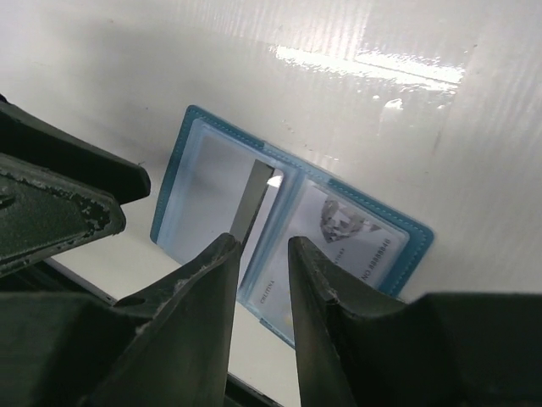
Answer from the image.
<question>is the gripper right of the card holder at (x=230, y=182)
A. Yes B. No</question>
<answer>A</answer>
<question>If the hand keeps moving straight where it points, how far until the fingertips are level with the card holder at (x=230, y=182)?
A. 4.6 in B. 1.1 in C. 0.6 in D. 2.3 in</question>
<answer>D</answer>
